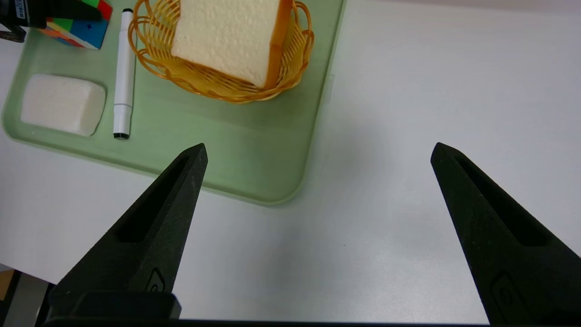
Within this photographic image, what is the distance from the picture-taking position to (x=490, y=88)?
262mm

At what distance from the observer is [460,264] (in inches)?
9.70

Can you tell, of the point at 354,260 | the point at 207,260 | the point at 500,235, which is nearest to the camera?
the point at 500,235

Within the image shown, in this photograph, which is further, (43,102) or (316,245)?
(43,102)

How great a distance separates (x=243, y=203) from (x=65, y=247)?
21.5 centimetres

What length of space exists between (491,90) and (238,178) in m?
0.248

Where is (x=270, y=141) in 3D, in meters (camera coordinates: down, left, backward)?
(-0.024, 0.022, -0.293)

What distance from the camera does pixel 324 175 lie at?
0.918 ft

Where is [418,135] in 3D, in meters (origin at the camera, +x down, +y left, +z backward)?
(-0.028, -0.114, -0.268)

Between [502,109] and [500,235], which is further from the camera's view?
[502,109]

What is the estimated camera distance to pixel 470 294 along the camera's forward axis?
242 mm

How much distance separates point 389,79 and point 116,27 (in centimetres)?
32.3

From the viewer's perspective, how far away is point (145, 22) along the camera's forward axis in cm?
28.6

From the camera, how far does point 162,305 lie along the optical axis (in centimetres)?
5.3

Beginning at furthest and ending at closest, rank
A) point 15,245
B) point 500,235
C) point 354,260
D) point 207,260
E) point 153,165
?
point 15,245, point 153,165, point 207,260, point 354,260, point 500,235

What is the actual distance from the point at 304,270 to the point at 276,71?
183 mm

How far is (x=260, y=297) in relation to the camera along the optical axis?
0.276 metres

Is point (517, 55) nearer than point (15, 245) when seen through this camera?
Yes

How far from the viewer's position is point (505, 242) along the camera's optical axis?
0.071m

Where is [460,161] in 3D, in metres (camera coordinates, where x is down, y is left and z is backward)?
(-0.001, -0.057, -0.099)

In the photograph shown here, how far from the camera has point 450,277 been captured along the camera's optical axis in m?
0.246

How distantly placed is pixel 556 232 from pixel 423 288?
0.377ft

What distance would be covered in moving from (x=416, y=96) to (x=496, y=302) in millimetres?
231
